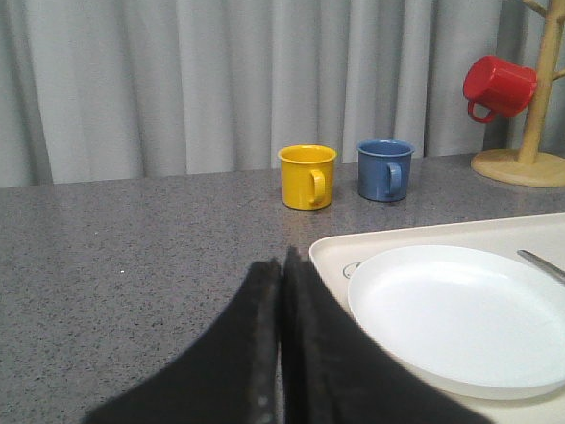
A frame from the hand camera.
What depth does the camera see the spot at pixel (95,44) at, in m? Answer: 0.659 m, roughly.
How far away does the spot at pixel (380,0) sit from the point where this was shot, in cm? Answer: 71.8 cm, roughly.
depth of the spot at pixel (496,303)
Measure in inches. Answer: Estimated at 16.7 in.
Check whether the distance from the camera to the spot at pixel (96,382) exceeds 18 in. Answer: Nope
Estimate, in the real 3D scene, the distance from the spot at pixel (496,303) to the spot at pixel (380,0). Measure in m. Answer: Looks like 0.505 m.
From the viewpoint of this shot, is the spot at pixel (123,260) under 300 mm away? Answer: Nope
